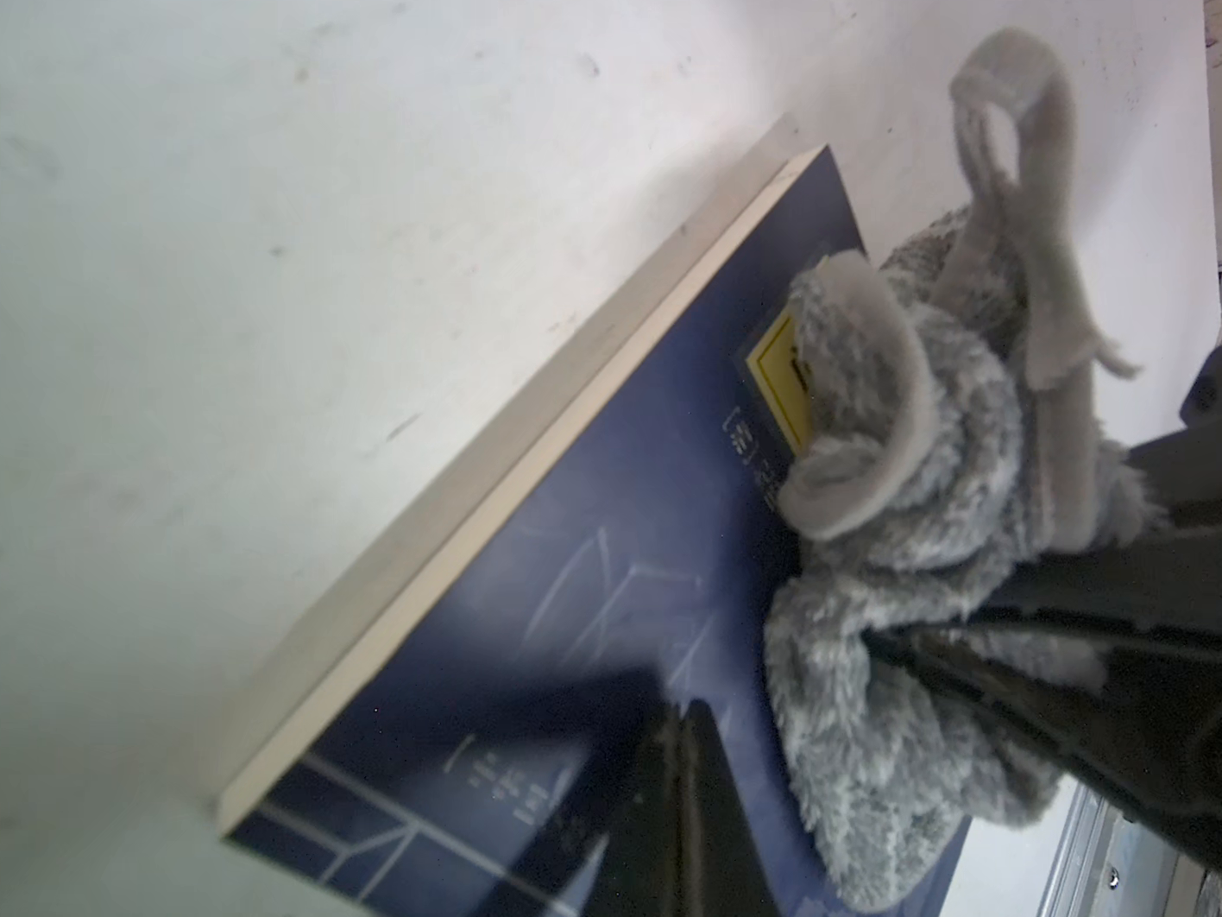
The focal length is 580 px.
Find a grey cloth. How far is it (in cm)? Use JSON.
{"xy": [941, 363], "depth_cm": 8.8}
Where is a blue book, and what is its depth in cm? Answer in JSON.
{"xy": [567, 586], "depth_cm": 8.3}
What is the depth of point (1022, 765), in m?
0.116
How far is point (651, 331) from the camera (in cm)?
9.5
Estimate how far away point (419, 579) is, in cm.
7.6
